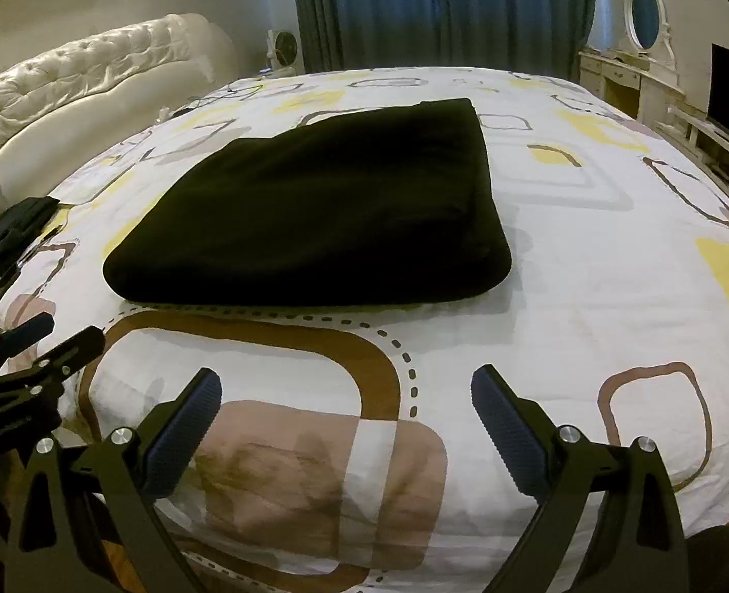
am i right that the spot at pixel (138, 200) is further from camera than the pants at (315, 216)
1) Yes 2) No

1

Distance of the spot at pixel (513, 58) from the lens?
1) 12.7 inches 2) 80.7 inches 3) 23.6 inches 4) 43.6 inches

2

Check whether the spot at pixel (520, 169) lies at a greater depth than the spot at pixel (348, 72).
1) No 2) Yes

1

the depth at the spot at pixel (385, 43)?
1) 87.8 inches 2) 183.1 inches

1

